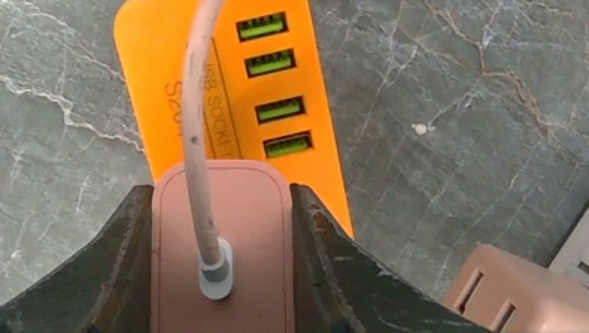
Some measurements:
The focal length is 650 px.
- point (x=231, y=269) distance from viewpoint: 12.5 centimeters
- nearer to lens (point (x=574, y=150) / point (x=342, y=215)): point (x=342, y=215)
- camera range to point (x=60, y=178): 19.2 centimeters
